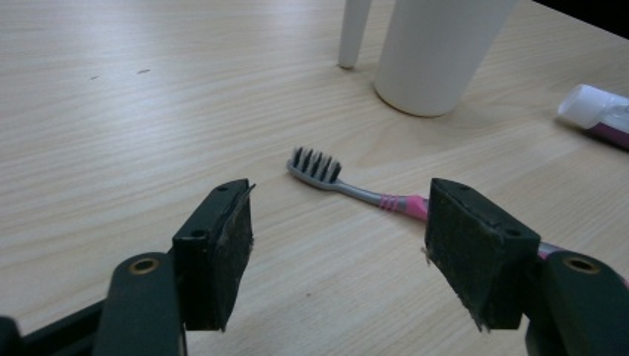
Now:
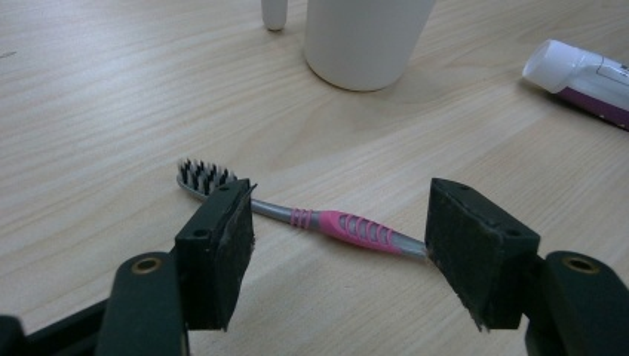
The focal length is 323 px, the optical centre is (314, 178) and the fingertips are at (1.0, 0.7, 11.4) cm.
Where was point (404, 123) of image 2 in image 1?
[461, 143]
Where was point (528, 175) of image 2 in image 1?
[573, 190]
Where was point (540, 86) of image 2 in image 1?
[575, 123]
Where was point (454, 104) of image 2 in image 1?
[501, 132]
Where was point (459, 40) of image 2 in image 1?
[500, 85]
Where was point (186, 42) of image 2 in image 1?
[276, 71]
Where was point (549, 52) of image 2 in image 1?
[582, 94]
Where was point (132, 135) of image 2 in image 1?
[241, 133]
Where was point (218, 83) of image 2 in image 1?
[306, 102]
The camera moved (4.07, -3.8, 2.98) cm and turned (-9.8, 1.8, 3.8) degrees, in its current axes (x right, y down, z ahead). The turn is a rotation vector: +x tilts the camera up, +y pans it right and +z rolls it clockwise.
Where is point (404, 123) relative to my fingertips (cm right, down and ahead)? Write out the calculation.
Match in image 1: (461, 143)
Lens distortion: small
With the camera's turn undone = (461, 143) rotated by (9.8, -1.8, -3.8) degrees = (449, 77)
Shift in y = 77 - 123 = -46 px
Pixels from centre = 77 - 178 = -101 px
Depth = (focal length * move down - pixels from centre * move ahead) / shift = (323 * (-3.8) - (-101) * 2.98) / (-46) = (-1227.4 - (-300.98)) / (-46) = -926.42 / (-46) = 20.1 cm
Right of the camera = (x - centre x) * depth / focal length = (404 - 314) * 20.1 / 323 = 5.6 cm
Down from the camera = (y - centre y) * depth / focal length = (123 - 178) * 20.1 / 323 = -3.4 cm
Offset = (right, down, depth) - fingertips = (5.6, -3.4, 20.1) - (1.0, 0.7, 11.4) = (4.6, -4.1, 8.7) cm
Between the fingers? no
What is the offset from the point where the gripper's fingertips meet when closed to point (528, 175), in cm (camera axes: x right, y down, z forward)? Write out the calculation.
Match in image 1: (573, 190)
Lens distortion: small
With the camera's turn undone = (573, 190) rotated by (9.8, -1.8, -3.8) degrees = (558, 118)
Shift in y = 118 - 175 = -57 px
Pixels from centre = 118 - 178 = -60 px
Depth = (focal length * move down - pixels from centre * move ahead) / shift = (323 * (-3.8) - (-60) * 2.98) / (-57) = (-1227.4 - (-178.8)) / (-57) = -1048.6 / (-57) = 18.4 cm
Right of the camera = (x - centre x) * depth / focal length = (528 - 314) * 18.4 / 323 = 12.2 cm
Down from the camera = (y - centre y) * depth / focal length = (175 - 178) * 18.4 / 323 = -0.2 cm
Offset = (right, down, depth) - fingertips = (12.2, -0.2, 18.4) - (1.0, 0.7, 11.4) = (11.2, -0.9, 7.0) cm
Between the fingers? no
